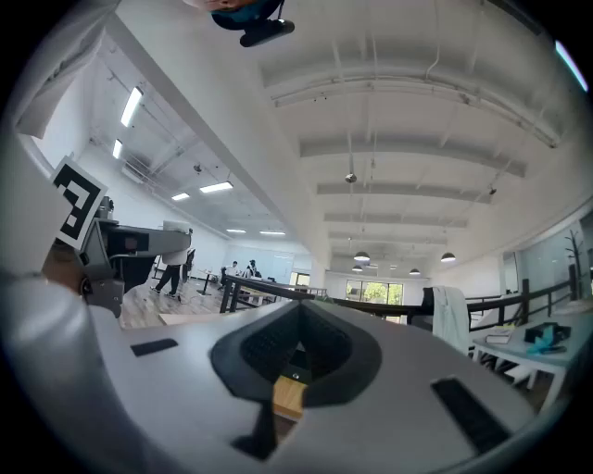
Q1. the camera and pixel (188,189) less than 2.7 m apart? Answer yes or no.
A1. no

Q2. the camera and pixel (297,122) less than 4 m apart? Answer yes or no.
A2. yes

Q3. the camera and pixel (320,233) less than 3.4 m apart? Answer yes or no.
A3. no

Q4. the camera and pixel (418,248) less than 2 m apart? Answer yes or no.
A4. no

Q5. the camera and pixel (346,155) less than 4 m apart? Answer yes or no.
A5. yes

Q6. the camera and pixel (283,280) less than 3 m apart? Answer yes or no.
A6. no

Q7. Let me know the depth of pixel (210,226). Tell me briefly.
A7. About 5.99 m from the camera.

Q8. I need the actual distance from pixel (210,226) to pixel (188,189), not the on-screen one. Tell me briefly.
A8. They're about 1.97 m apart.

